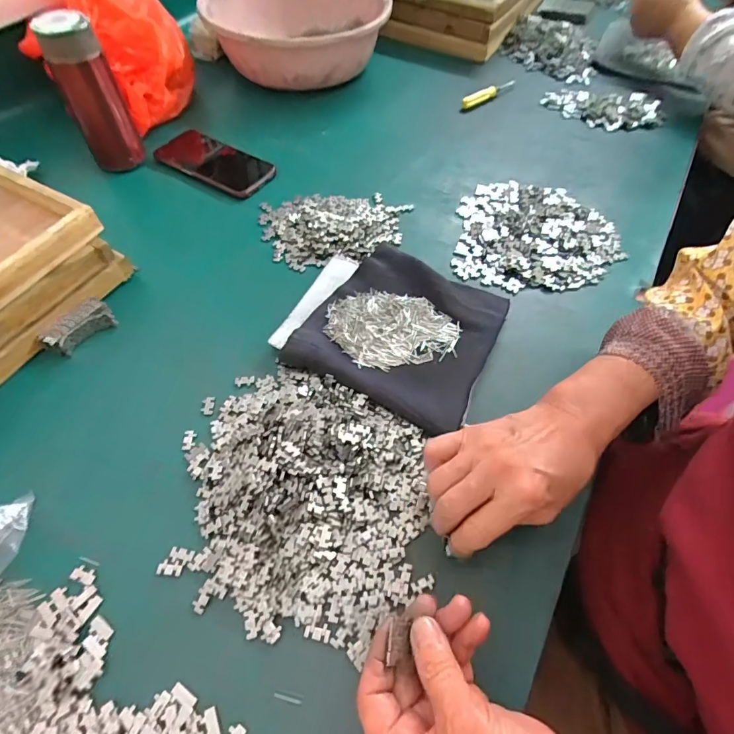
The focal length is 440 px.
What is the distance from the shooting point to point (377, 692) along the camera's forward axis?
25.7 centimetres

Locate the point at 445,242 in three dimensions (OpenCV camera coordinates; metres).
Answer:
(0.094, -0.150, 0.535)

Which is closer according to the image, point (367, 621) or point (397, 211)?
point (367, 621)

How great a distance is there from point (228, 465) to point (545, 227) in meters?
0.436

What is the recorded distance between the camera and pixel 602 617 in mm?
321

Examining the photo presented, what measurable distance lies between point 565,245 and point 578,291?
6.2 cm

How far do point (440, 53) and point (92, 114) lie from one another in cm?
59.7

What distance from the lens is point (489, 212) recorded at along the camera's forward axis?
0.551 m

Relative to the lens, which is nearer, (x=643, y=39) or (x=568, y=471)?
(x=568, y=471)

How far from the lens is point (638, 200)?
1.835 feet

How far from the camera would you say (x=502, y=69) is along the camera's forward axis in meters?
0.733

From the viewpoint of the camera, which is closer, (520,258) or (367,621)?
(367,621)

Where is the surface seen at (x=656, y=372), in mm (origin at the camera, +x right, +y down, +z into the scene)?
(211, 4, 324)

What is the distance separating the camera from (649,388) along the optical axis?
1.058ft

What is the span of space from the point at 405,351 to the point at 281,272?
184 mm

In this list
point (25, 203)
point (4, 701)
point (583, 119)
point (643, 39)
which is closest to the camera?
point (4, 701)

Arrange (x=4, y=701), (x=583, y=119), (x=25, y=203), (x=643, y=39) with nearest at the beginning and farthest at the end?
(x=4, y=701)
(x=25, y=203)
(x=583, y=119)
(x=643, y=39)

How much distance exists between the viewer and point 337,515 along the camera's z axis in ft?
1.126

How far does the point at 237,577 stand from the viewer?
0.320 meters

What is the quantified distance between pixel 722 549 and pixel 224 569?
0.314 m

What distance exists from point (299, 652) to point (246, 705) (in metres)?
0.043

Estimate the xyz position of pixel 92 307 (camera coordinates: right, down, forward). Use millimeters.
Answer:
(-275, -60, 446)

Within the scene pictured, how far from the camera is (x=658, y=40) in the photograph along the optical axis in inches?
28.00
